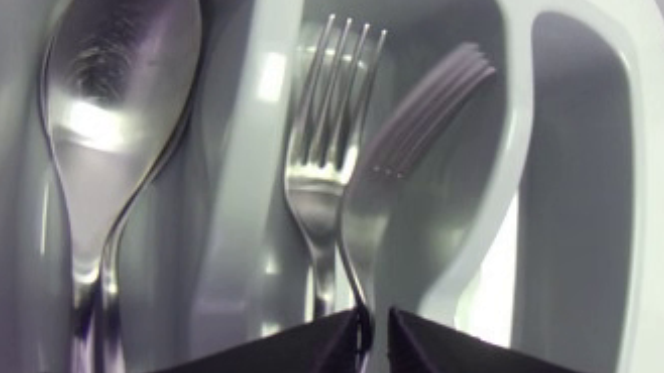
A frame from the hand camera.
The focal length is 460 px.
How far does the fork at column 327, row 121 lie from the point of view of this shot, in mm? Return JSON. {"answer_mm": 141}
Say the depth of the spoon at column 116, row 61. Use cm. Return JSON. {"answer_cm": 10.3}
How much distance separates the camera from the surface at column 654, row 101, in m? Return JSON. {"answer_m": 0.247}
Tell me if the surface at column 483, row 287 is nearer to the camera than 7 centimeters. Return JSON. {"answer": false}
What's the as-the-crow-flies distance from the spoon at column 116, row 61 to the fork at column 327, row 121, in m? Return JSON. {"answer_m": 0.066}
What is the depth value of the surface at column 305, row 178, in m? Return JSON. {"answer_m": 0.139}
